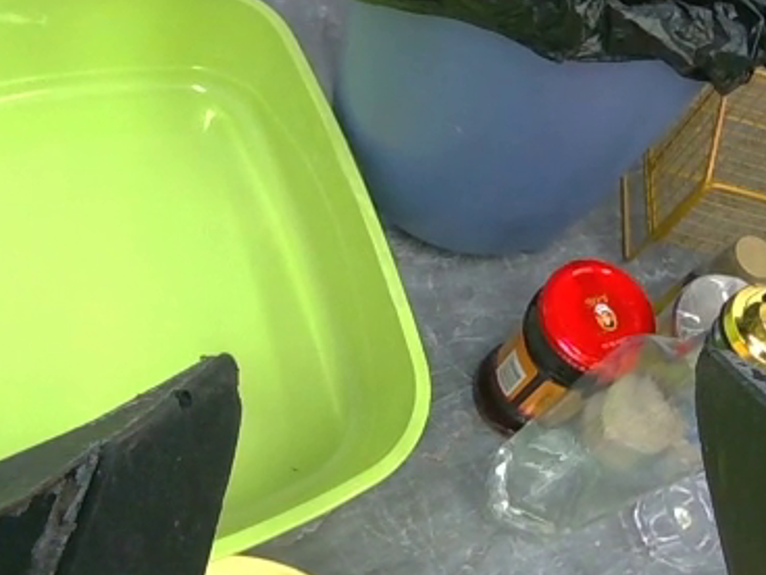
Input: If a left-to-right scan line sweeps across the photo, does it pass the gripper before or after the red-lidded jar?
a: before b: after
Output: a
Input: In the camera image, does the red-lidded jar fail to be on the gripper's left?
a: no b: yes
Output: b
